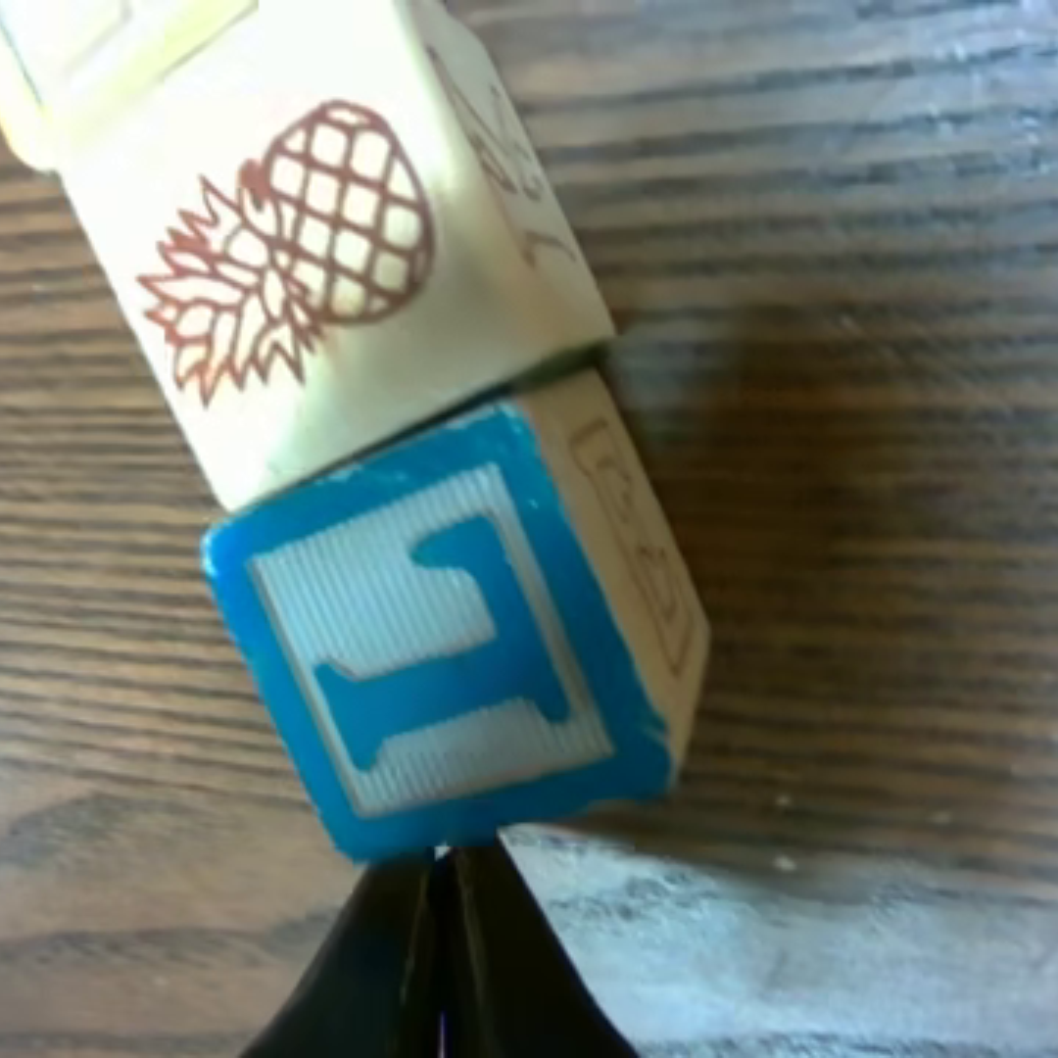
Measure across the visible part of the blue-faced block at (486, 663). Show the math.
Physical size ≈ 3.1 cm
Edges: (392, 447), (554, 819)
Size in the image = √((554 − 392)² + (819 − 447)²) = 406 px
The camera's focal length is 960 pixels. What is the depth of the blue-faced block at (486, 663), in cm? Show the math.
Distance from the camera = focal length × physical size ÷ size in the image = 960 × 3.1 ÷ 406 = 7.3 cm
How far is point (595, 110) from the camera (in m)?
0.09
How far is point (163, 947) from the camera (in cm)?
12.9
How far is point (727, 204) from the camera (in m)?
0.09
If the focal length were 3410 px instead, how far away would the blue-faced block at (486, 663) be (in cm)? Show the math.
Distance from the camera = focal length × physical size ÷ size in the image = 3410 × 3.1 ÷ 406 = 26.0 cm
